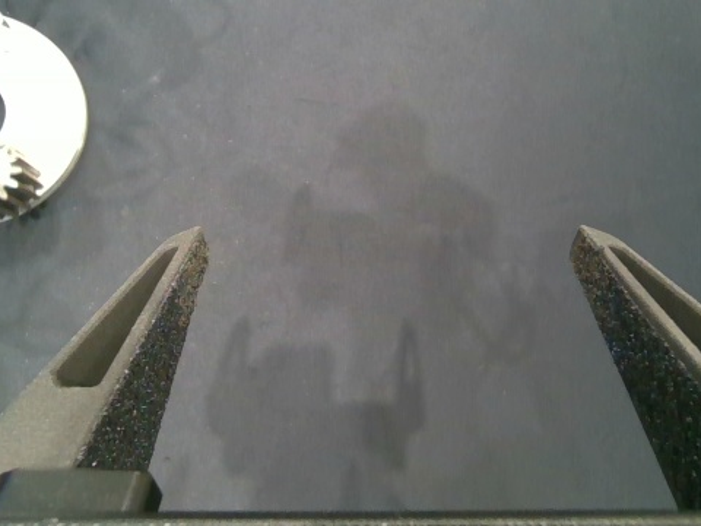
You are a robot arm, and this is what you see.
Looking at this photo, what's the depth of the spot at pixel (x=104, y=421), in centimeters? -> The depth is 7.3 cm.
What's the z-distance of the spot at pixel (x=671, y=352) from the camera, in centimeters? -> Somewhere near 8.5 cm.
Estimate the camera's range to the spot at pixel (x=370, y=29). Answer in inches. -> The spot at pixel (x=370, y=29) sits about 13.1 in away.
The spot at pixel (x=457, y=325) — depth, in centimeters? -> About 30.8 cm.
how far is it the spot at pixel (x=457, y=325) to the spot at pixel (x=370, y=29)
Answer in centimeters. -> I get 21.3 cm.
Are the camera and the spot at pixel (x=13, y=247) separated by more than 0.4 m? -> No.
